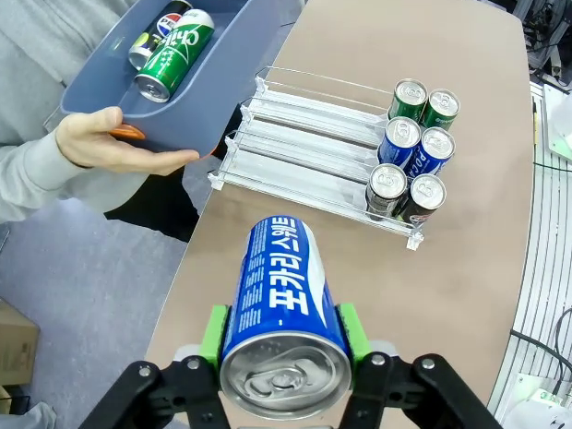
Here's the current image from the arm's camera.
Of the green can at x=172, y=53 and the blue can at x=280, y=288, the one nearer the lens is the blue can.
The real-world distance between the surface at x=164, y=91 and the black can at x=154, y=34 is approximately 9.5 centimeters.
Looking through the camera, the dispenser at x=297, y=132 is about 61.3 centimeters away.
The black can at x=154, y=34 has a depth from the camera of 37.4 centimeters.
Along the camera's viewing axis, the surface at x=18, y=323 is 130.7 centimeters out.
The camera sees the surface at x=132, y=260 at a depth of 151.9 centimeters.
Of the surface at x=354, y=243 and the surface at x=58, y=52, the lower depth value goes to the surface at x=58, y=52.
